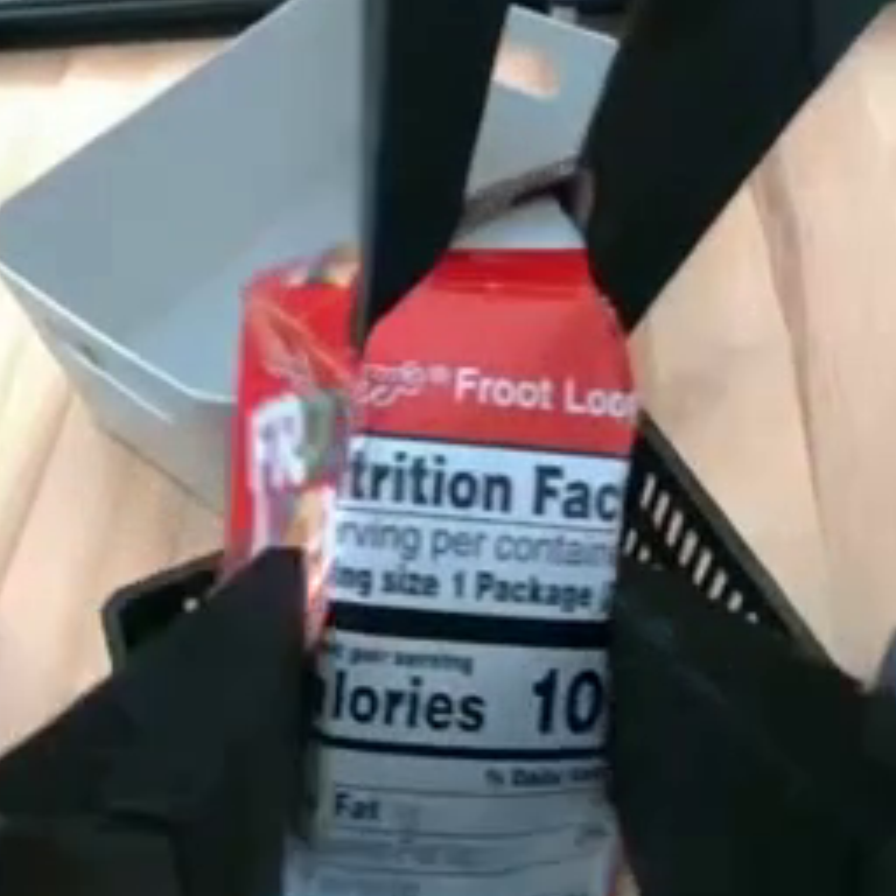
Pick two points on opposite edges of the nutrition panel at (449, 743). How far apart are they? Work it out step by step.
True size ≈ 2.4 cm
Edges: (313, 730), (602, 759)
Size in the image = √((602 - 313)² + (759 - 730)²) = 290 px
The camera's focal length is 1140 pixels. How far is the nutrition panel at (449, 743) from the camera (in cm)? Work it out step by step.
Distance = focal length × true size / size in the image = 1140 × 2.4 / 290 = 9.4 cm
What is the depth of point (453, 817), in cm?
9.0
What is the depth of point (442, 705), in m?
0.091
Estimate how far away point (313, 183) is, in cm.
45.3
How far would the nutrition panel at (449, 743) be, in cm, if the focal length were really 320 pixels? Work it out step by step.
Distance = focal length × true size / size in the image = 320 × 2.4 / 290 = 2.6 cm
